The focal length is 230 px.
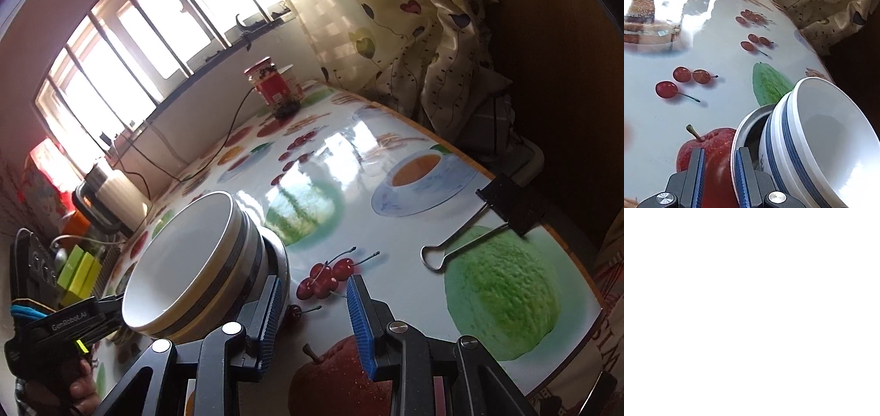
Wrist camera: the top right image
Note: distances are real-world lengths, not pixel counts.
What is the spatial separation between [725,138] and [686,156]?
0.137 ft

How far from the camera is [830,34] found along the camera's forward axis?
1.996ft

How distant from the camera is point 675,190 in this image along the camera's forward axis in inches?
3.25

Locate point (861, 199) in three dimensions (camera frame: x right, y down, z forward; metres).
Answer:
(0.084, 0.071, 0.145)

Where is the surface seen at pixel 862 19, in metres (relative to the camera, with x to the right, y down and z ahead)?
(0.339, -0.245, 0.586)

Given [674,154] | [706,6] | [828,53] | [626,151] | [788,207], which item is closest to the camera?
[788,207]

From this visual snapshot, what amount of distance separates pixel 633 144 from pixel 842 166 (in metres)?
0.162

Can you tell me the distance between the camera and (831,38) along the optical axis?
2.030ft

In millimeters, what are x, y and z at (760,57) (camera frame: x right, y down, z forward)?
(12, -61, 295)

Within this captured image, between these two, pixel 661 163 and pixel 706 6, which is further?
pixel 706 6

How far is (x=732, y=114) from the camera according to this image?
216 mm

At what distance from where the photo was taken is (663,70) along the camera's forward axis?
0.196 m

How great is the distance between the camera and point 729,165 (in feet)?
0.606

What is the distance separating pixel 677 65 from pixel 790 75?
0.539 feet

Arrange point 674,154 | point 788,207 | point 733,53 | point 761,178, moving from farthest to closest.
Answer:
1. point 733,53
2. point 674,154
3. point 761,178
4. point 788,207

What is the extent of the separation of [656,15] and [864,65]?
945 millimetres

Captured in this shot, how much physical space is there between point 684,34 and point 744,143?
0.151 metres

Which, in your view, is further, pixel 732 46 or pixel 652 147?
pixel 732 46

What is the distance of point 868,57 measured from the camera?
0.915 metres

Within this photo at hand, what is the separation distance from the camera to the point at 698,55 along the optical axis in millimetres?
232

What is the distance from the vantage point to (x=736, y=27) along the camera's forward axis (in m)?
0.303

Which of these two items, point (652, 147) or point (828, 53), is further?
point (828, 53)
